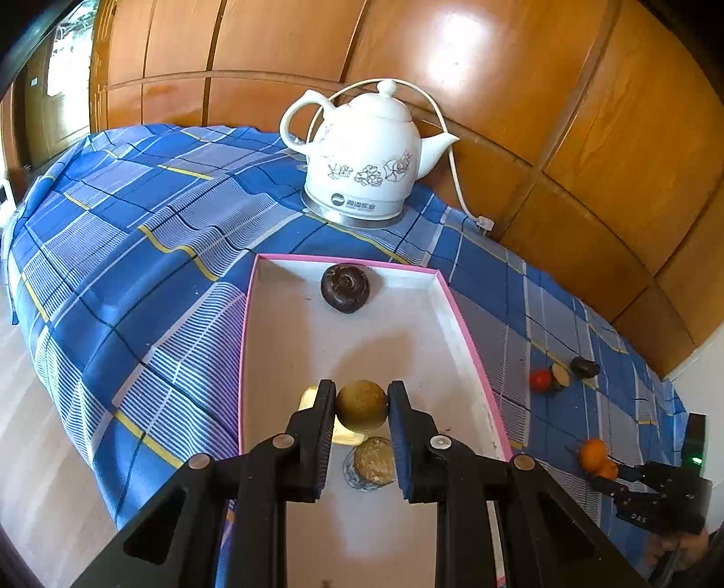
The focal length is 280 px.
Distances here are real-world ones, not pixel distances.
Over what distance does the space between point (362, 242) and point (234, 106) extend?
20.72 inches

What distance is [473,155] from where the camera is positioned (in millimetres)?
402

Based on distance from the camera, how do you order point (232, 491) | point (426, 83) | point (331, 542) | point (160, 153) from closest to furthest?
point (232, 491)
point (331, 542)
point (426, 83)
point (160, 153)

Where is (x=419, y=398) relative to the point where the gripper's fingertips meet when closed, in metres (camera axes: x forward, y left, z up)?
(0.089, -0.050, -0.033)

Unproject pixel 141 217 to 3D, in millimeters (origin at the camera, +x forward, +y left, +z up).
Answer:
(271, 293, 132)

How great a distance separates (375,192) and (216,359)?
0.260 metres

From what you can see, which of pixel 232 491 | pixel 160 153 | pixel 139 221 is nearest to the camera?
pixel 232 491

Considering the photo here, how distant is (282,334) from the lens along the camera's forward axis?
0.223 meters

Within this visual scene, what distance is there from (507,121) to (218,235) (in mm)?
470

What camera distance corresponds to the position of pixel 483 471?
0.064 metres

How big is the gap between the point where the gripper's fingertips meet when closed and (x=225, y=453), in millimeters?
97

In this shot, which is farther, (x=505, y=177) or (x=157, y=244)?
(x=505, y=177)

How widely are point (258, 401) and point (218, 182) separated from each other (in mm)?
306

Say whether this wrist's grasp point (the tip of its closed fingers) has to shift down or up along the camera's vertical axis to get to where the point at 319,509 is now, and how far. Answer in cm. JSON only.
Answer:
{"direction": "down", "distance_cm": 9.1}

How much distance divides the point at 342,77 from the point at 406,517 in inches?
24.75

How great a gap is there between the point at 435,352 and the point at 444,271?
13.2 cm

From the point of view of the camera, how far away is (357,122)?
26.9 cm

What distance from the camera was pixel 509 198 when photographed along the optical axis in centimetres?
42.5

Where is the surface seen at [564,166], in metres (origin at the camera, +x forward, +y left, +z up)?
(0.333, -0.356, 0.259)

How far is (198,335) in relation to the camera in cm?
19.0

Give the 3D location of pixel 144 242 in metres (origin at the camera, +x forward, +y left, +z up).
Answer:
(0.232, 0.239, 0.081)

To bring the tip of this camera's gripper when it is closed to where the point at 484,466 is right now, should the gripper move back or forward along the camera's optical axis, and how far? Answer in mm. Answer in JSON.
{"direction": "back", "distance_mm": 64}

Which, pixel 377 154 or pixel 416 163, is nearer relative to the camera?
pixel 377 154

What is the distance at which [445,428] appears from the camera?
207 mm

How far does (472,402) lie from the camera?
0.221 metres

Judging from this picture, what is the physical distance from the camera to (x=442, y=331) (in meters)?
0.271

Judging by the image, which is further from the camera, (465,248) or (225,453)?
(465,248)
